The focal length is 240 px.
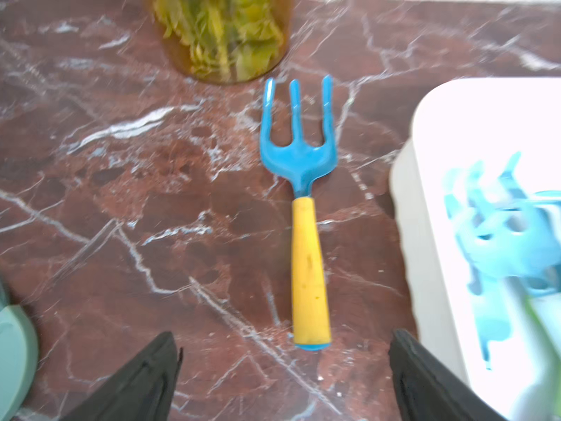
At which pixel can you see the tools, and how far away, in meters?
[515, 237], 0.187 meters

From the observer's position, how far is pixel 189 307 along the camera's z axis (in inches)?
6.96

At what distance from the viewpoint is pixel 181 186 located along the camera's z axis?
20.7 centimetres

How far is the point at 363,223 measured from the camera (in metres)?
0.204

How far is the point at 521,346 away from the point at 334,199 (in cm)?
17.3

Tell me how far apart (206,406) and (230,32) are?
28.6 cm

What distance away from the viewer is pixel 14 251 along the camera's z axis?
18.4cm

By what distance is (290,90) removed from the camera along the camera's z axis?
0.246 meters

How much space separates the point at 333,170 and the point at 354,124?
0.056 m

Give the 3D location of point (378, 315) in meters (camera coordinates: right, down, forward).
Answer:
(0.076, 0.075, 0.181)

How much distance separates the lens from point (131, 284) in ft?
0.592

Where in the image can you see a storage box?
[431, 203]

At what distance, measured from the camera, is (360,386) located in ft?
0.544

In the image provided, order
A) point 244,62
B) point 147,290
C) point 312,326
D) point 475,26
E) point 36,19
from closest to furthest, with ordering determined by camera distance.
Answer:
point 312,326
point 147,290
point 244,62
point 36,19
point 475,26

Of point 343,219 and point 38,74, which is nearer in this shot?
point 343,219

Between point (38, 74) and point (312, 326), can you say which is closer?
point (312, 326)

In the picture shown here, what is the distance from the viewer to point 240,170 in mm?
215

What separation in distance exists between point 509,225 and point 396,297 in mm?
111

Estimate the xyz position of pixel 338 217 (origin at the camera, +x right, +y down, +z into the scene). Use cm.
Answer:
(5.1, 0.6, 20.5)

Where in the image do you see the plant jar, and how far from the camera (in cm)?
(224,39), 22.2 cm
